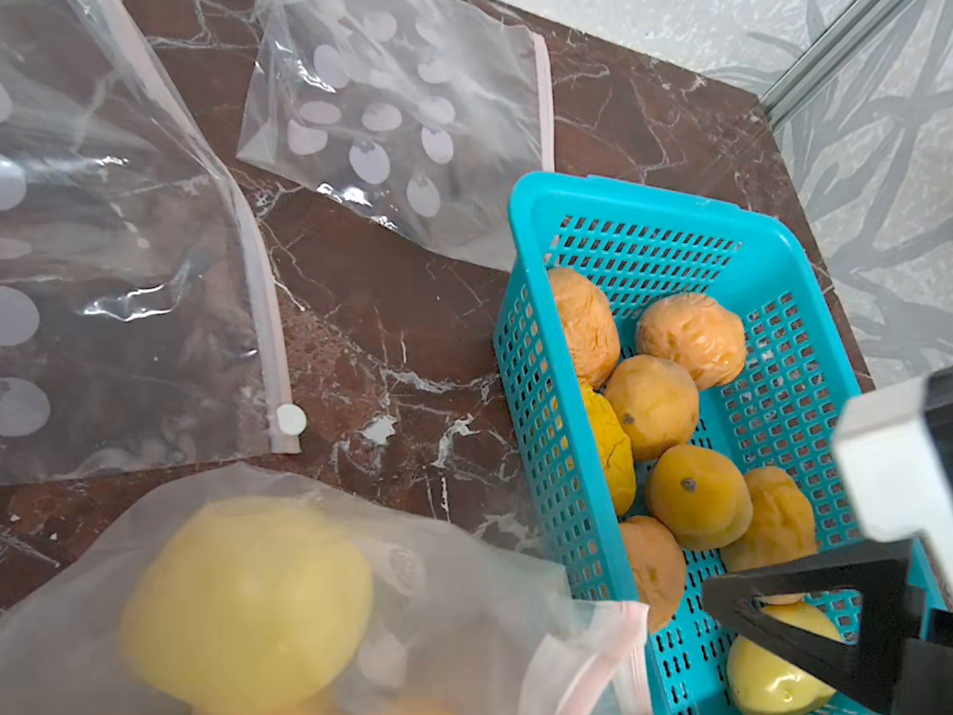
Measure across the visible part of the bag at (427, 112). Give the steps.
True size ~ 22.2 cm
Opposite edges: (261, 45), (552, 164)
Apparent size = sqrt((552 - 261)**2 + (164 - 45)**2) = 314 px
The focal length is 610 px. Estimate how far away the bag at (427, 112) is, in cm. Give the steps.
Depth = focal length * true size / apparent size = 610 * 22.2 / 314 = 43.1 cm
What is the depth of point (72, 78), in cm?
30.8
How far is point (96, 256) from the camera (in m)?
0.294
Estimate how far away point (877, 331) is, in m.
0.738
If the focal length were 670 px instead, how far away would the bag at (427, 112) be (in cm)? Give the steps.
Depth = focal length * true size / apparent size = 670 * 22.2 / 314 = 47.4 cm
